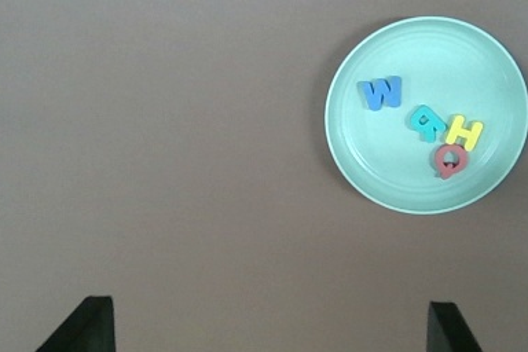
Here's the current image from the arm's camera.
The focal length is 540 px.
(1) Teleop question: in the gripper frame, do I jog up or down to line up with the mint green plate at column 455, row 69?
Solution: Up
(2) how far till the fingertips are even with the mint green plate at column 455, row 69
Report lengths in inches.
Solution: 15.0 inches
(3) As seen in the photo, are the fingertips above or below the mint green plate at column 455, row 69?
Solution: Below
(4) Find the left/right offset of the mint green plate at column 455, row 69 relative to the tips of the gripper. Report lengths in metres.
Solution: Right: 0.161 metres
